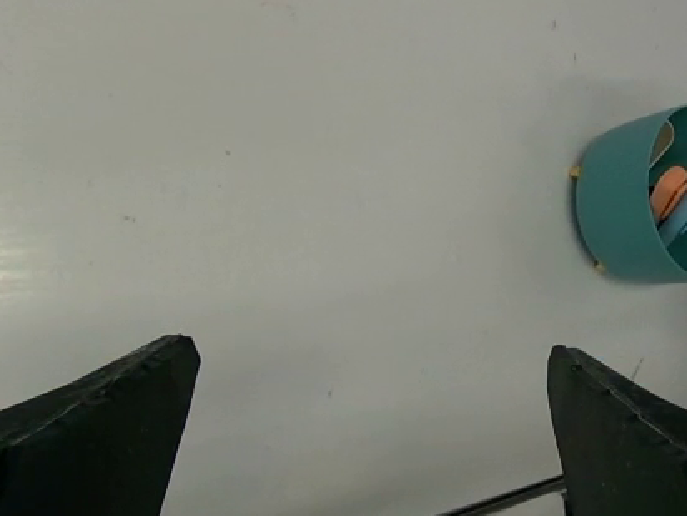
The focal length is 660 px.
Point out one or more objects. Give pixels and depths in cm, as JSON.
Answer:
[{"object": "cup", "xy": [621, 207], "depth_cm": 50.8}]

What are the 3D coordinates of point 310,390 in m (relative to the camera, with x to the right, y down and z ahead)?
(-0.023, 0.092, 0.455)

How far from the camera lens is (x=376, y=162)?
0.491 metres

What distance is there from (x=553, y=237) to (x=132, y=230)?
34.8 cm

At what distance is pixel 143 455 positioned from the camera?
123 millimetres

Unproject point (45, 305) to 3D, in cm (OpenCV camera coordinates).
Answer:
(-17.1, 2.8, 38.8)

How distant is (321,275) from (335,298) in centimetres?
1.9

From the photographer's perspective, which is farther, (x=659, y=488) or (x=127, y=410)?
(x=127, y=410)

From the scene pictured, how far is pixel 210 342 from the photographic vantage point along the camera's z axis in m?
0.428

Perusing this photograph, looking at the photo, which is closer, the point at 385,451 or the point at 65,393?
the point at 65,393

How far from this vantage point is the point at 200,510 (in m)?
0.417

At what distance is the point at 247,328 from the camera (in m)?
0.439

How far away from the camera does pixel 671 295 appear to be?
630mm

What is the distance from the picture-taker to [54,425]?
0.094 meters

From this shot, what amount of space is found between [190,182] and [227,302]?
3.17 inches

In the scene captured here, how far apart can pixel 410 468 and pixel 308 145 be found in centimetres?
25.0

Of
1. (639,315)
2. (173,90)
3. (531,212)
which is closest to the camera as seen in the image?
(173,90)

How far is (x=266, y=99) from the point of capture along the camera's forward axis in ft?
1.498
